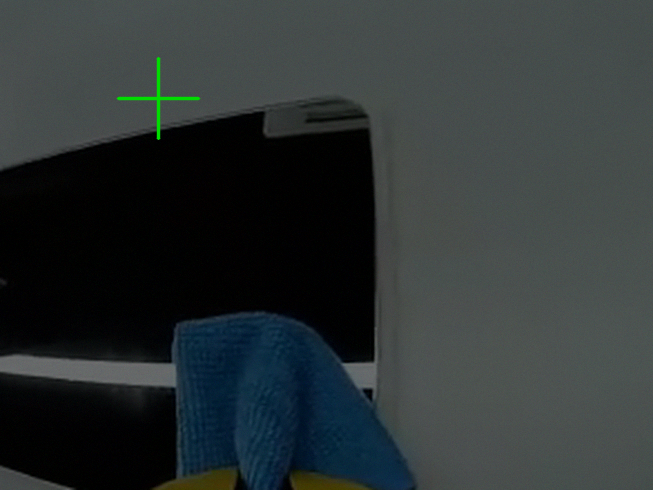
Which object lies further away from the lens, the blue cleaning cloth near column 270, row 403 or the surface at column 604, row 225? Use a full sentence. Of the pair the blue cleaning cloth near column 270, row 403 and the surface at column 604, row 225, the one farther out is the surface at column 604, row 225.
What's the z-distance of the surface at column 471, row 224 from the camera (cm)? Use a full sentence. Looking through the camera, the surface at column 471, row 224 is about 15.6 centimetres away.
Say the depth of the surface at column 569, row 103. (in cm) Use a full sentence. From the look of it, the surface at column 569, row 103 is 17.0 centimetres from the camera.
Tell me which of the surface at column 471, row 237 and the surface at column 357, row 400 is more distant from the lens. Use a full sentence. Looking at the surface at column 471, row 237 and the surface at column 357, row 400, the one further back is the surface at column 471, row 237.
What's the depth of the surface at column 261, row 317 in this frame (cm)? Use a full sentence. From the viewpoint of this photo, the surface at column 261, row 317 is 11.8 centimetres away.
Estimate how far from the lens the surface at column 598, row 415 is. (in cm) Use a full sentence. Relative to the camera, the surface at column 598, row 415 sits at a depth of 12.1 centimetres.
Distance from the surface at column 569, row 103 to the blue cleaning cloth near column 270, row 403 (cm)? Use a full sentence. Taking depth into account, the blue cleaning cloth near column 270, row 403 and the surface at column 569, row 103 are 16.3 centimetres apart.
